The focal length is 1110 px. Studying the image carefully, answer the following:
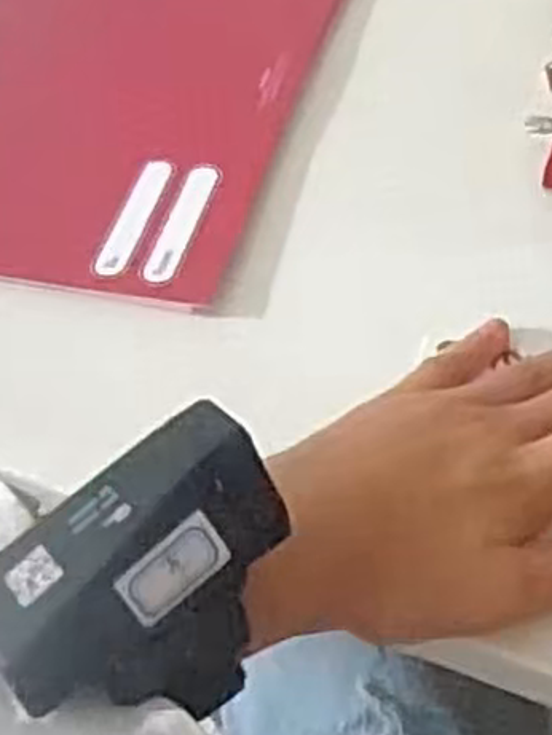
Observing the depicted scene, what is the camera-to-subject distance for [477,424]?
331 mm

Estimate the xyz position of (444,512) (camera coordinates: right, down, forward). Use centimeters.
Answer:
(4.5, 3.9, 29.8)

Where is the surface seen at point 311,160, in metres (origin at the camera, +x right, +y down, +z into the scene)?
(0.014, -0.085, 0.452)

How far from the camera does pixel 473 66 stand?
0.460 metres

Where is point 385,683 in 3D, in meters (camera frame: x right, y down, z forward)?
(0.037, 0.106, 0.379)

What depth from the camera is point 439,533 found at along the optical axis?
0.295 m

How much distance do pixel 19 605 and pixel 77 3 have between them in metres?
0.382

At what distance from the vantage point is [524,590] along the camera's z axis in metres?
0.302

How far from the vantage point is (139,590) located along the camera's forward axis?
229 millimetres

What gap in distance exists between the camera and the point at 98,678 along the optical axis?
23.5 centimetres

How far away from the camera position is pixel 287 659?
0.401 meters

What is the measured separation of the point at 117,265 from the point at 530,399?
0.531 ft

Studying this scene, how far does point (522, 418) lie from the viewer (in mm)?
336

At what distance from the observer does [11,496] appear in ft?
0.913
